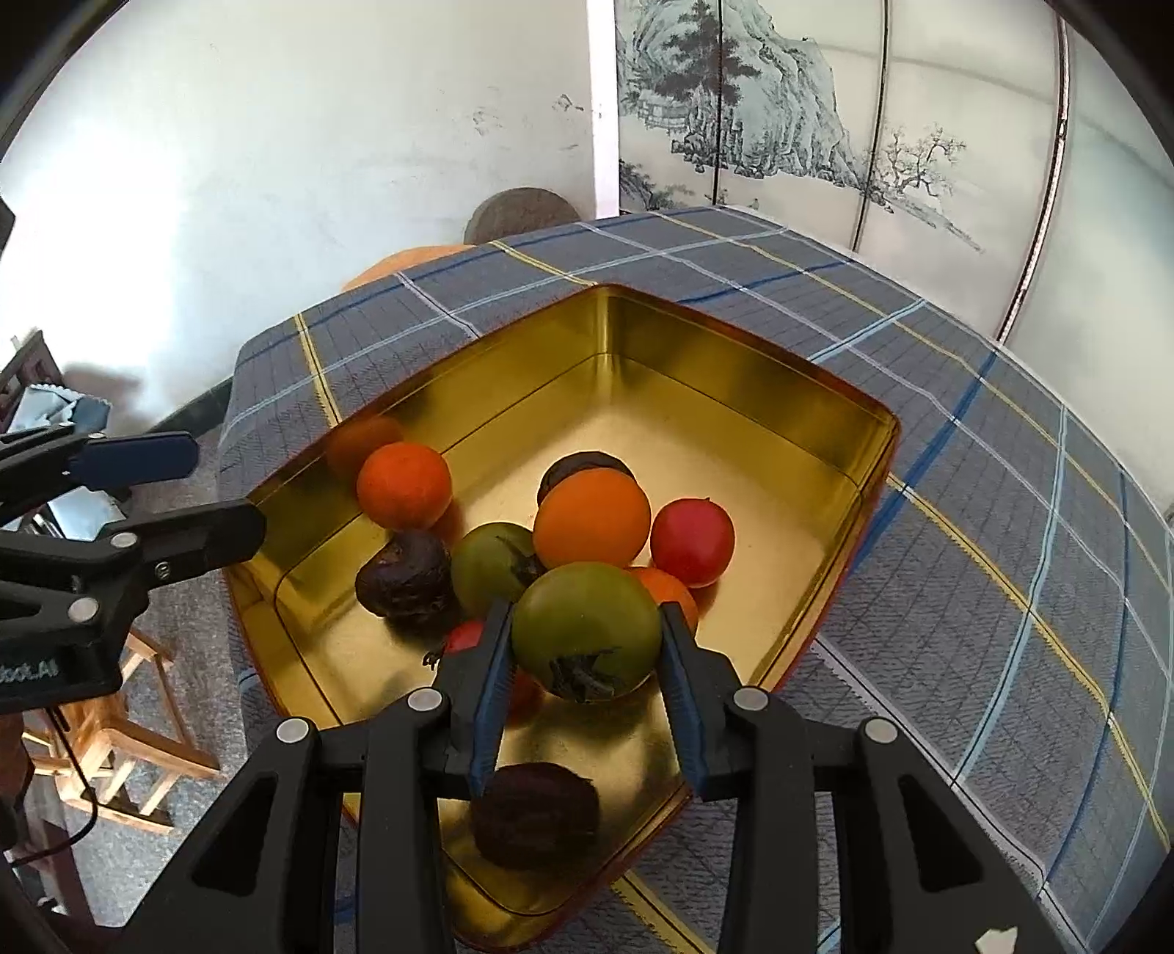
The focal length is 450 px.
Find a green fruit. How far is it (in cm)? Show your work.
Pixel: (588, 621)
Edge pixels: (511, 632), (660, 632)
Apparent size = 660 - 511 = 149 px
Physical size ≈ 3.5 cm
Distance = focal length · physical size / apparent size = 450 · 3.5 / 149 = 10.6 cm
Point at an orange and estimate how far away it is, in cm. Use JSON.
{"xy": [405, 481], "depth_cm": 16.6}
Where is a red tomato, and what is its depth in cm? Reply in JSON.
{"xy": [690, 531], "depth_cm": 15.1}
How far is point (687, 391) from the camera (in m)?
0.240
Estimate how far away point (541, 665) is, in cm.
10.0
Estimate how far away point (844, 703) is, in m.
0.132
